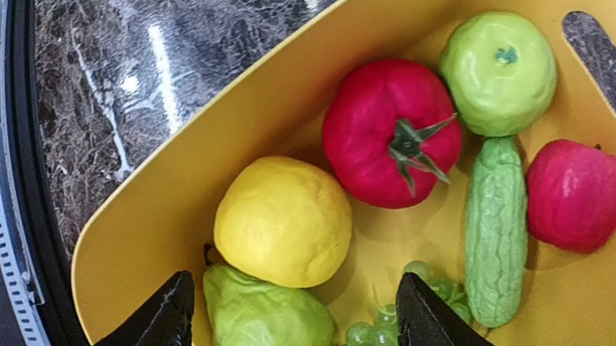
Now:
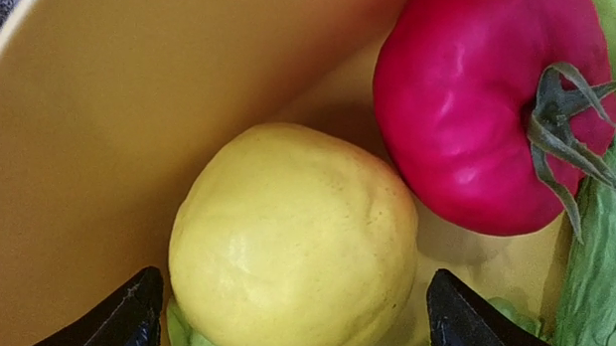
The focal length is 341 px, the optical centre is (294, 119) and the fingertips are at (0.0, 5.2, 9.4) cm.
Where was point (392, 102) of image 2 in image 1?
[327, 142]
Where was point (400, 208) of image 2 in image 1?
[334, 192]
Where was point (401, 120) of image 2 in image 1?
[331, 150]
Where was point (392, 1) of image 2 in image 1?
[333, 87]
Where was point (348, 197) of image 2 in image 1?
[307, 186]
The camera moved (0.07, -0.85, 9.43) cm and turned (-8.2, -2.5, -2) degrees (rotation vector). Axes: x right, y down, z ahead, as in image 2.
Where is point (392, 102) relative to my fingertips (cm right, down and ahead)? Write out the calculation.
In image 1: (327, 142)
Lens distortion: too large to triangulate
Depth by eye ≈ 7.9 cm
Right of the camera = (x − centre x) × depth ÷ focal length = (392 − 294) × 7.9 ÷ 341 = 2.3 cm
Down from the camera = (y − centre y) × depth ÷ focal length = (102 − 119) × 7.9 ÷ 341 = -0.4 cm
Offset = (right, down, depth) − fingertips = (2.3, -0.4, 7.9) − (0.0, 5.2, 9.4) = (2.3, -5.6, -1.5) cm
Between the fingers? no
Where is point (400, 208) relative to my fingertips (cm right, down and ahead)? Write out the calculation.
In image 1: (334, 192)
Lens distortion: small
With the camera's turn undone = (334, 192) rotated by (8.2, 2.5, 2) degrees = (347, 144)
Parallax in y = 144 − 208 = -64 px
Pixels from centre = 144 − 119 = 25 px
Depth = (focal length × move down − pixels from centre × move ahead) ÷ parallax = (341 × (-0.85) − 25 × 9.43) ÷ (-64) = (-289.85 − 235.75) ÷ (-64) = -525.6 ÷ (-64) = 8.2 cm
Right of the camera ≈ 2.7 cm
Down from the camera ≈ 2.3 cm
Offset = (right, down, depth) − fingertips = (2.7, 2.3, 8.2) − (0.0, 5.2, 9.4) = (2.7, -2.9, -1.2) cm
Between the fingers? no
